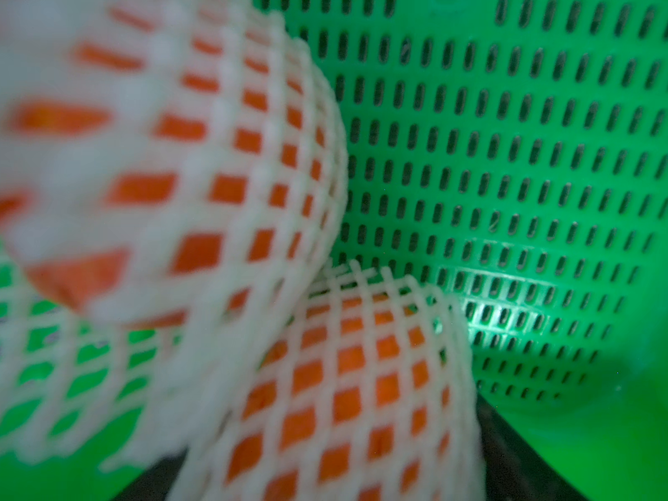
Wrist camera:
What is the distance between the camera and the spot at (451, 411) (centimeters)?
7.1 cm
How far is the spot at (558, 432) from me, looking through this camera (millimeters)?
117 mm
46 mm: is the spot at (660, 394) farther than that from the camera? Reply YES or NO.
YES
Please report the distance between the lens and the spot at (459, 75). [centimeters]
8.2 cm
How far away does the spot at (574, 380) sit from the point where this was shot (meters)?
0.111 m
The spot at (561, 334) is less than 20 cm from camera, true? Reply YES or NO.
YES
